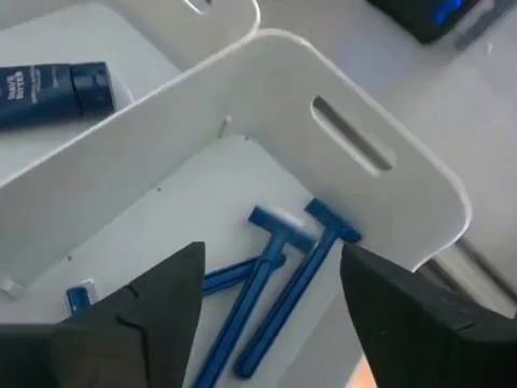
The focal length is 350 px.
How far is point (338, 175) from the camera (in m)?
0.212
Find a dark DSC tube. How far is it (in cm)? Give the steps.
Position in the image: (8, 97)
Edge pixels: (7, 66), (10, 129)
Size in pixels = sqrt((10 - 7)**2 + (129 - 66)**2) = 63 px
True size ~ 3.5 cm
Depth = focal length * true size / size in pixels = 350 * 3.5 / 63 = 19.4 cm
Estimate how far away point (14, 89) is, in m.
0.183
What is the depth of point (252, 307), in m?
0.178
